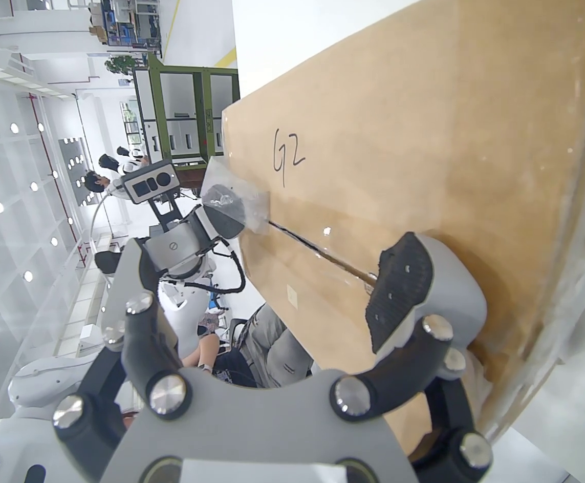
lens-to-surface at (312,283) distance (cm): 19.6
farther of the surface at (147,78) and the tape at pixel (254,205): surface at (147,78)
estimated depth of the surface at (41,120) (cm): 463.0
